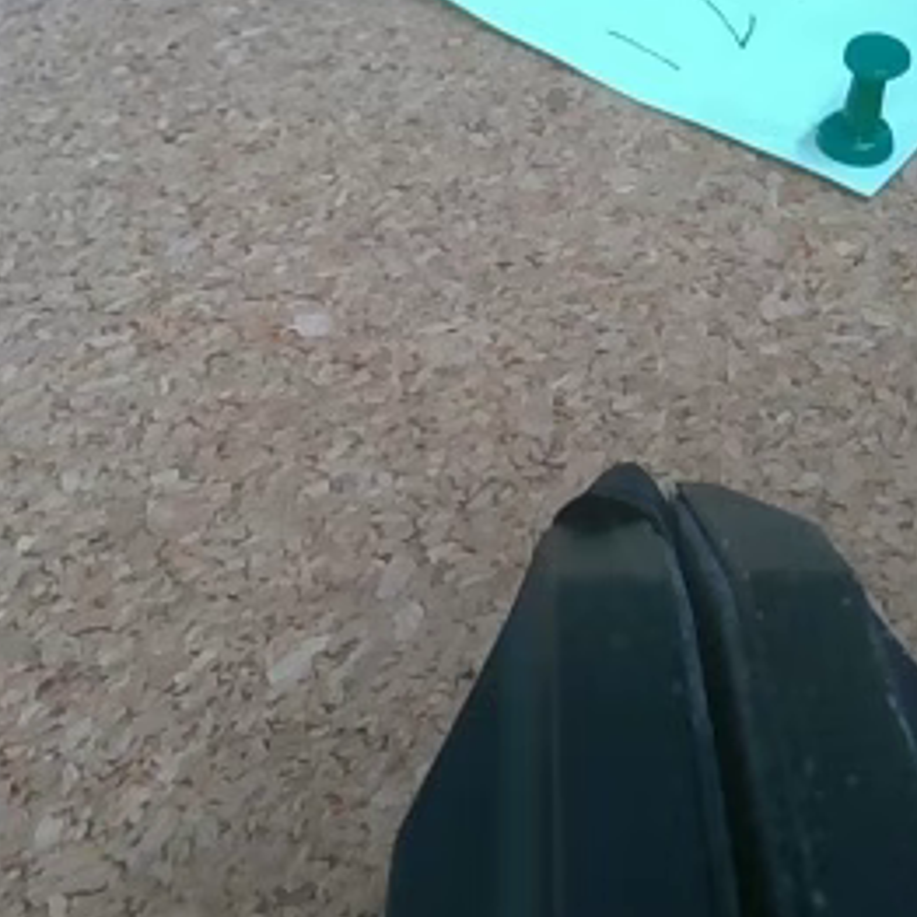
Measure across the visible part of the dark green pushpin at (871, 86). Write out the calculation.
Actual size ~ 1.4 cm
Opposite edges: (847, 163), (888, 36)
Size in the image = sqrt((888 - 847)**2 + (163 - 36)**2) = 133 px
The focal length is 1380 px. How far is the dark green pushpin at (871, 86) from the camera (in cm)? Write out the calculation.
Depth = focal length * actual size / size in the image = 1380 * 1.4 / 133 = 14.5 cm
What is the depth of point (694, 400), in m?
0.12
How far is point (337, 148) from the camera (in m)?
0.15
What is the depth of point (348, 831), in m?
0.09
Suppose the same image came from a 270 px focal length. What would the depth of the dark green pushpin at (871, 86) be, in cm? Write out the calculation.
Depth = focal length * actual size / size in the image = 270 * 1.4 / 133 = 2.8 cm
